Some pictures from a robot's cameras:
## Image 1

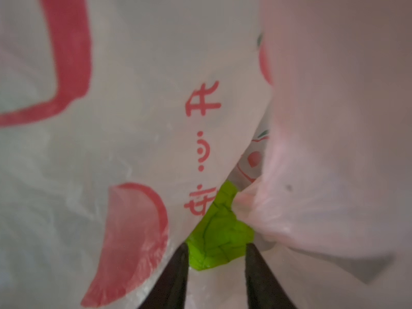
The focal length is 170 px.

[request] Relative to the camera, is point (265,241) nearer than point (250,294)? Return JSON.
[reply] {"answer": false}
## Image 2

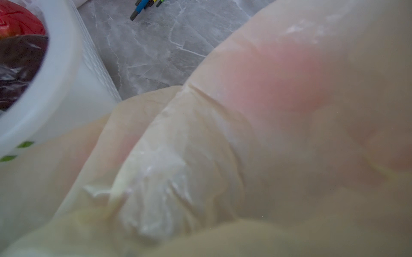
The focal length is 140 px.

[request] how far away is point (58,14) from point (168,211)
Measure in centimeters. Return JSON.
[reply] {"answer_cm": 12.3}
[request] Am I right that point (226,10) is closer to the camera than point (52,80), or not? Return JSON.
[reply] {"answer": false}
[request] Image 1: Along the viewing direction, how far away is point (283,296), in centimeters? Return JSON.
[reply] {"answer_cm": 6.0}
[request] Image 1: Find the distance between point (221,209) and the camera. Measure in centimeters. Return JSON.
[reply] {"answer_cm": 16.4}
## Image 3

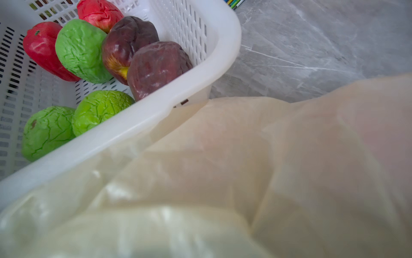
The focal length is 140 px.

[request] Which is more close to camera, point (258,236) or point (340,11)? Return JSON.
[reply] {"answer": "point (258,236)"}
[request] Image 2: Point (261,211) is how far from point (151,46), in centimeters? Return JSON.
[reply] {"answer_cm": 22.1}
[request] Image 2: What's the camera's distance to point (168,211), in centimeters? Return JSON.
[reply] {"answer_cm": 9.6}
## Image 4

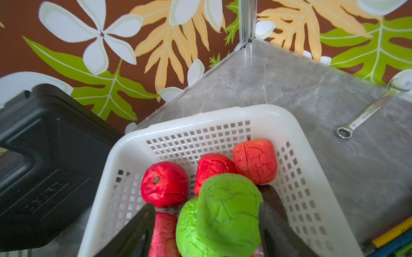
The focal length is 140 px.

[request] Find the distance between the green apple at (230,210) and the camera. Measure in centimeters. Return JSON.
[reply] {"answer_cm": 11.5}
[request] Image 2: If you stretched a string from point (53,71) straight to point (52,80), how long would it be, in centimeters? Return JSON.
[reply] {"answer_cm": 0.4}
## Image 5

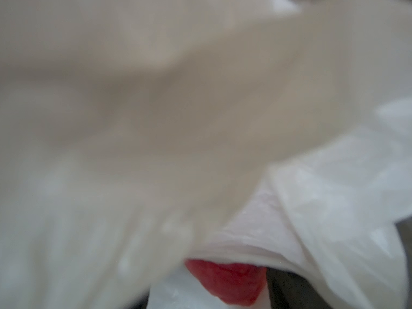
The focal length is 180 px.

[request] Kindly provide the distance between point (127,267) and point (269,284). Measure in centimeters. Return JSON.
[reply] {"answer_cm": 7.0}
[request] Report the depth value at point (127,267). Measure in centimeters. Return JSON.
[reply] {"answer_cm": 7.7}
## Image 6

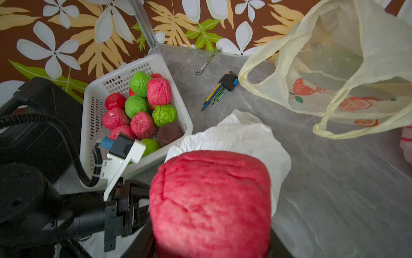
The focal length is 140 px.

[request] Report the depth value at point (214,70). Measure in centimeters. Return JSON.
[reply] {"answer_cm": 55.7}
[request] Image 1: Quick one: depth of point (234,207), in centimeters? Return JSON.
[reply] {"answer_cm": 16.3}
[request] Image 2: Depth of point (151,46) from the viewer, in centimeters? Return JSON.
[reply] {"answer_cm": 20.0}
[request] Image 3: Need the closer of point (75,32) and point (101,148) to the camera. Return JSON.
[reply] {"answer": "point (101,148)"}
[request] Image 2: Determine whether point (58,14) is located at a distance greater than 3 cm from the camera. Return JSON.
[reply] {"answer": true}
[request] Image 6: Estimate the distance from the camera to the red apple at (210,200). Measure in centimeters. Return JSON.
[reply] {"answer_cm": 6.2}
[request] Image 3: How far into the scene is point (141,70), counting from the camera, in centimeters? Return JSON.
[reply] {"answer_cm": 13.7}
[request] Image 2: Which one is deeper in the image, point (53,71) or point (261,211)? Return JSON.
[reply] {"answer": "point (261,211)"}
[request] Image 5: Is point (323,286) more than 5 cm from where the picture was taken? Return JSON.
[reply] {"answer": true}
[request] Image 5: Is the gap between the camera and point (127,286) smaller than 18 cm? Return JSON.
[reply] {"answer": true}
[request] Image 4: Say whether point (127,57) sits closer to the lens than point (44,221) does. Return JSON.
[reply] {"answer": false}
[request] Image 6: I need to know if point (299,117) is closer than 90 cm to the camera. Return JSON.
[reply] {"answer": true}
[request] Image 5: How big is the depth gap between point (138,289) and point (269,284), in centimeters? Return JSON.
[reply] {"answer_cm": 6.9}
